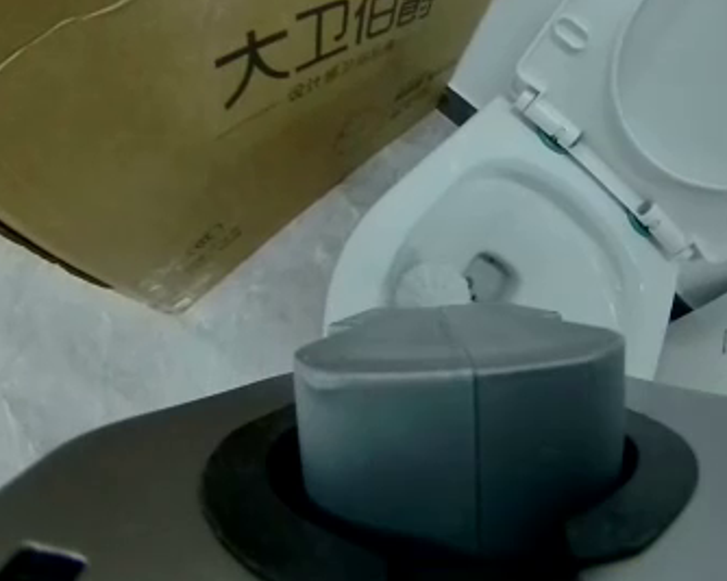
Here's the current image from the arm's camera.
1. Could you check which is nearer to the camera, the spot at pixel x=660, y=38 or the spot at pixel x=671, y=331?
spot at pixel x=660, y=38
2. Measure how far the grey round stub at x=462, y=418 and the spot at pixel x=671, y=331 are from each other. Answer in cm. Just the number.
93.9
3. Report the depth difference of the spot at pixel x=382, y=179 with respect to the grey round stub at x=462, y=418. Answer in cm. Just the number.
67.2
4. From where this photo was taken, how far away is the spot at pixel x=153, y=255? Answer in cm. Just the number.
41.0
